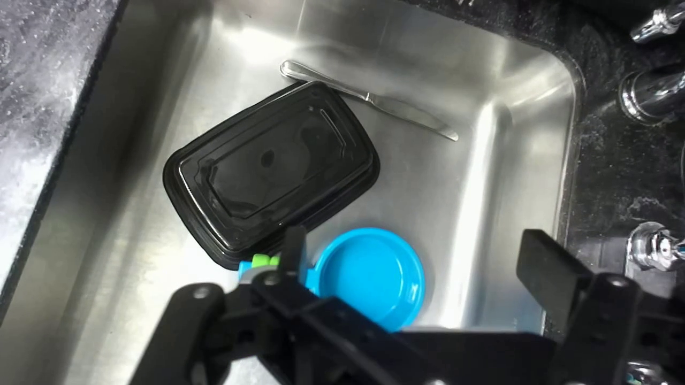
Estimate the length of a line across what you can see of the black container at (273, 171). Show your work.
True size ≈ 20.6 cm
Edge pixels: (184, 224), (359, 122)
Apparent size = √((359 - 184)² + (224 - 122)²) = 203 px
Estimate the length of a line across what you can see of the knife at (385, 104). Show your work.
True size ≈ 21.8 cm
Edge pixels: (281, 65), (454, 131)
Apparent size = √((454 - 281)² + (131 - 65)²) = 185 px
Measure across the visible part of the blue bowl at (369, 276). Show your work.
True size ≈ 11.6 cm
Edge pixels: (325, 249), (424, 297)
Apparent size = √((424 - 325)² + (297 - 249)²) = 110 px
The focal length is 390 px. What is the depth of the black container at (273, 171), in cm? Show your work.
Distance from the camera = focal length × true size / apparent size = 390 × 20.6 / 203 = 39.6 cm
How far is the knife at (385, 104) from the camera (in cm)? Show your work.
Distance from the camera = focal length × true size / apparent size = 390 × 21.8 / 185 = 46.0 cm
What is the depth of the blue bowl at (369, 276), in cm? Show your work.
Distance from the camera = focal length × true size / apparent size = 390 × 11.6 / 110 = 41.1 cm
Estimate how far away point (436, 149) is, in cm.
47.1
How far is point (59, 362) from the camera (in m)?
0.348
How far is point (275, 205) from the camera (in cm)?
38.0
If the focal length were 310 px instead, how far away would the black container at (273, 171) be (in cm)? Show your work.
Distance from the camera = focal length × true size / apparent size = 310 × 20.6 / 203 = 31.5 cm
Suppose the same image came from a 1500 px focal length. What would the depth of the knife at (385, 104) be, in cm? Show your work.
Distance from the camera = focal length × true size / apparent size = 1500 × 21.8 / 185 = 176.8 cm
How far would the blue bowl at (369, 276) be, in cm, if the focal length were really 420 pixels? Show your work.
Distance from the camera = focal length × true size / apparent size = 420 × 11.6 / 110 = 44.3 cm
